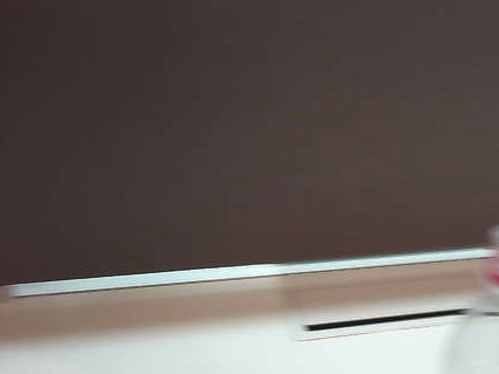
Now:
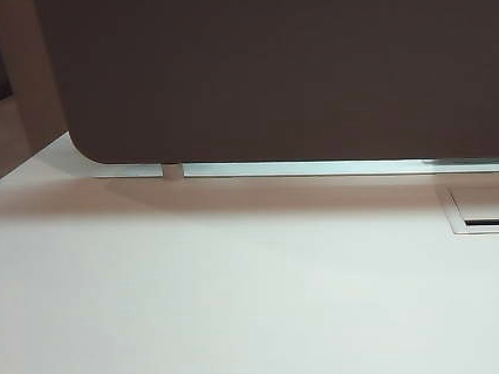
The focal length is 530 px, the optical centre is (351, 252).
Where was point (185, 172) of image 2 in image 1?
[16, 292]
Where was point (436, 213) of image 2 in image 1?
[281, 320]
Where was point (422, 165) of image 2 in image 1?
[268, 268]
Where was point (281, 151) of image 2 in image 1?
[123, 266]
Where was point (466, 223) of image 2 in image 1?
[308, 328]
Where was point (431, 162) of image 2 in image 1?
[277, 264]
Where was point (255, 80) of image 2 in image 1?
[91, 200]
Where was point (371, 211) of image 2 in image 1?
[217, 323]
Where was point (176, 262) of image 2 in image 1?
out of view
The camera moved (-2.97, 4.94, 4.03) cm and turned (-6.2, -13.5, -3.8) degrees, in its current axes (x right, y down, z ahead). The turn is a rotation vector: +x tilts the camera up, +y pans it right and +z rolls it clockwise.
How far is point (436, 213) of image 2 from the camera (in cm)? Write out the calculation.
Match in image 1: (281, 320)
Lens distortion: small
With the camera's turn undone = (281, 320) rotated by (6.2, 13.5, 3.8) degrees = (404, 261)
Shift in y = 261 - 213 = 48 px
Pixels from centre = 261 - 252 = 9 px
Depth = (focal length * move down - pixels from centre * move ahead) / shift = (530 * 4.94 - 9 * 4.03) / 48 = (2618.2 - 36.27) / 48 = 2581.93 / 48 = 53.8 cm
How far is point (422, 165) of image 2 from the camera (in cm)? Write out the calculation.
Match in image 1: (268, 268)
Lens distortion: small
With the camera's turn undone = (268, 268) rotated by (6.2, 13.5, 3.8) degrees = (395, 209)
Shift in y = 209 - 165 = 44 px
Pixels from centre = 209 - 252 = -43 px
Depth = (focal length * move down - pixels from centre * move ahead) / shift = (530 * 4.94 - (-43) * 4.03) / 44 = (2618.2 - (-173.29)) / 44 = 2791.49 / 44 = 63.4 cm
